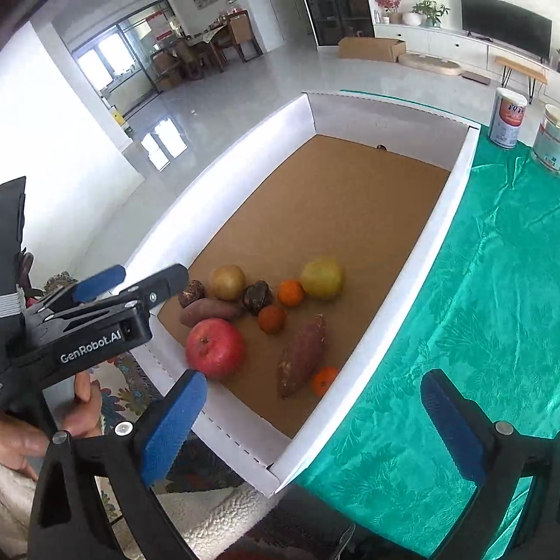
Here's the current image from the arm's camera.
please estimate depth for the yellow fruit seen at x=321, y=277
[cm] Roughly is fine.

28

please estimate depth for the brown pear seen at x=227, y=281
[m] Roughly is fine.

0.30

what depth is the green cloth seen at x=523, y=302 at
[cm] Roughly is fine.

25

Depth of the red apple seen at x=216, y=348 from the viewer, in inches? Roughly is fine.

10

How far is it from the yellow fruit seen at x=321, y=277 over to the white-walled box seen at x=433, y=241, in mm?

121

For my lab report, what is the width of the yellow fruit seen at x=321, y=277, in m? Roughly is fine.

0.05

